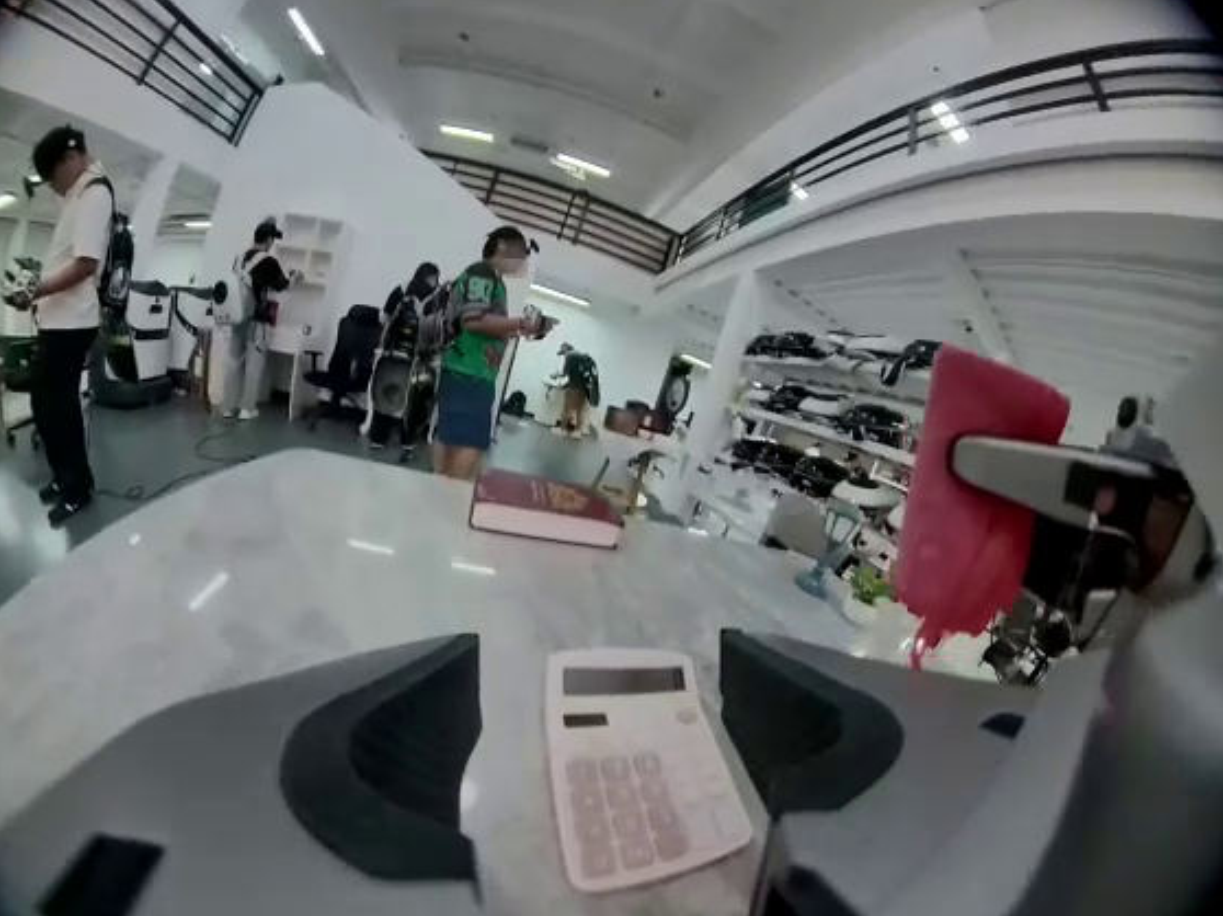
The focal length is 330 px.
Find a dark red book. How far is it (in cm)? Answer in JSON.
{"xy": [542, 505], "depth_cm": 45.6}
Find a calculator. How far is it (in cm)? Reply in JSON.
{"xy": [636, 765], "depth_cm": 16.4}
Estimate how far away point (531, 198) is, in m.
3.840
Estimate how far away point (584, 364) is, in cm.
483.8
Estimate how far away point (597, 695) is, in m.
0.201
